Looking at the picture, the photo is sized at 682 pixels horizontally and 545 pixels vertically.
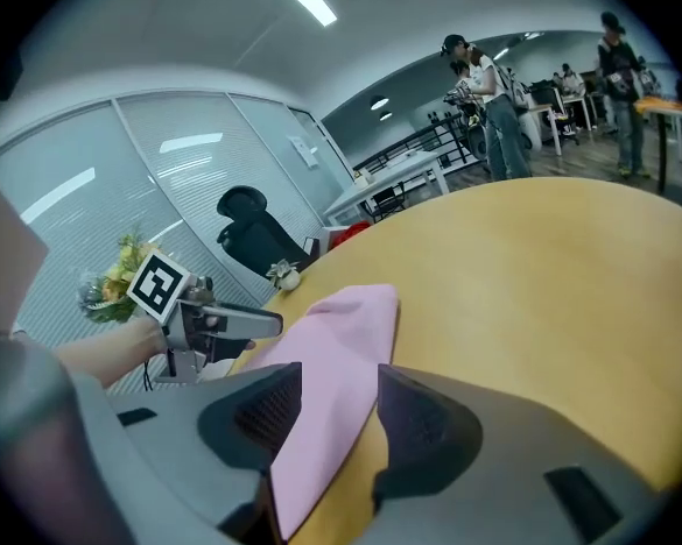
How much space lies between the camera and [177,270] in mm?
149

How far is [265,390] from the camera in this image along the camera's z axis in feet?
0.224

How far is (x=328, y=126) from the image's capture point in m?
3.094

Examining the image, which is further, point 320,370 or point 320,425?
point 320,370

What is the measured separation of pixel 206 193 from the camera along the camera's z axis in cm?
85.8

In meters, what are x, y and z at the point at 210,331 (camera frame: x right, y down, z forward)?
(-0.148, 0.066, 0.166)

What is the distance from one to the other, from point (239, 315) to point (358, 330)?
0.453 ft

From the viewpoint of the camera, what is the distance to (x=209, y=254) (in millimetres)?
811

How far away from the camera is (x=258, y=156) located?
129.7 centimetres

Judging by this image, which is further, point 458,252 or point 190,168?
point 190,168

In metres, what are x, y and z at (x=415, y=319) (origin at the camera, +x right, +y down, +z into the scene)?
(0.082, 0.051, 0.180)

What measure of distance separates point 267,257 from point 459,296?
722 millimetres

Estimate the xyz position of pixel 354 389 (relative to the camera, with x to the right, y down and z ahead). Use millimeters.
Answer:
(13, 109, 144)

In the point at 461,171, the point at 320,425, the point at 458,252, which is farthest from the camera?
the point at 461,171

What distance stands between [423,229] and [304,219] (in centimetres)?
142.6

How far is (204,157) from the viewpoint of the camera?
34.46 inches

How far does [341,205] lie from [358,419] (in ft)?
4.673

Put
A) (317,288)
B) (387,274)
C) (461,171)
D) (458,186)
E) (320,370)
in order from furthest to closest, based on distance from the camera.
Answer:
(461,171) → (458,186) → (317,288) → (387,274) → (320,370)

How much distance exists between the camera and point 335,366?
0.167 metres

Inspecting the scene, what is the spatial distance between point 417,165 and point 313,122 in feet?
8.717

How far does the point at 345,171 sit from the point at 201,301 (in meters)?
3.396

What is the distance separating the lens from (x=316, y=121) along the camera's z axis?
269.7 centimetres

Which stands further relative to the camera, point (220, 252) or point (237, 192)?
point (220, 252)
